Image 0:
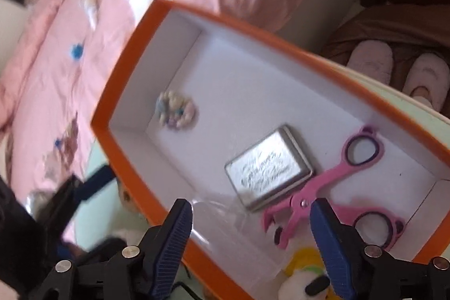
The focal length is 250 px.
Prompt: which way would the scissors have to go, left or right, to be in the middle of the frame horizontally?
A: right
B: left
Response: B: left

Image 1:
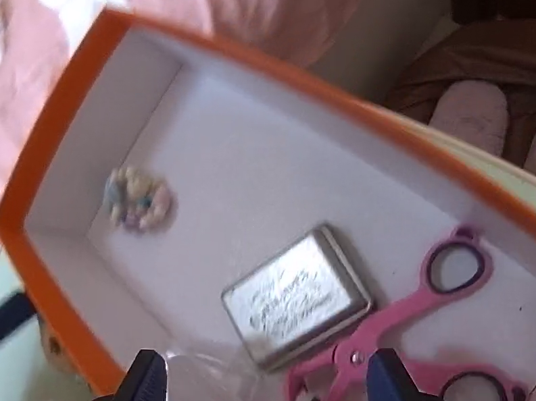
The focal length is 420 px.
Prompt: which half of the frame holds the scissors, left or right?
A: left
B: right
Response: B: right

